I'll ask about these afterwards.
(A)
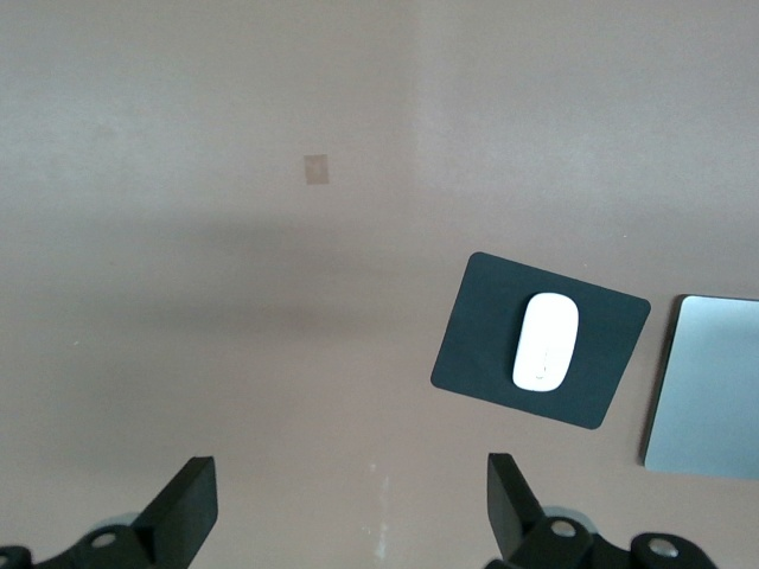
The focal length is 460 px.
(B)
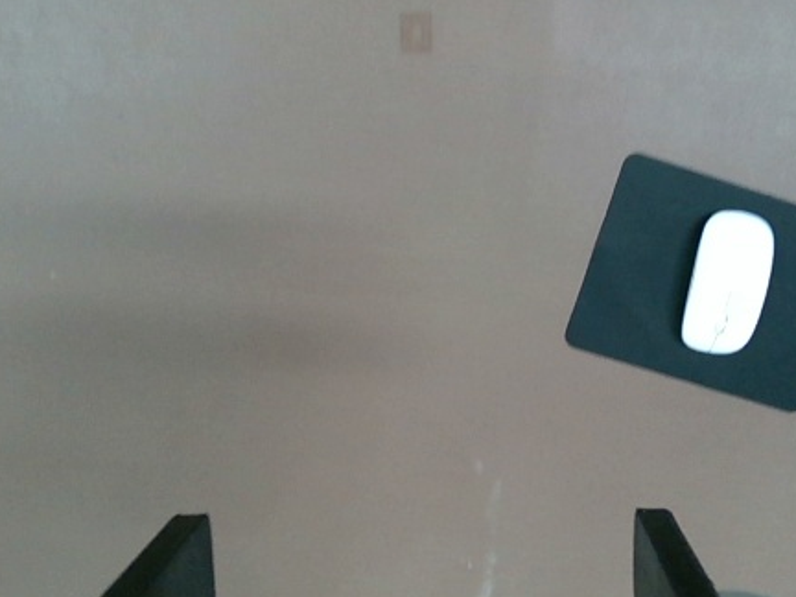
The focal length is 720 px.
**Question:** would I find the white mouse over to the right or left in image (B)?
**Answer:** right

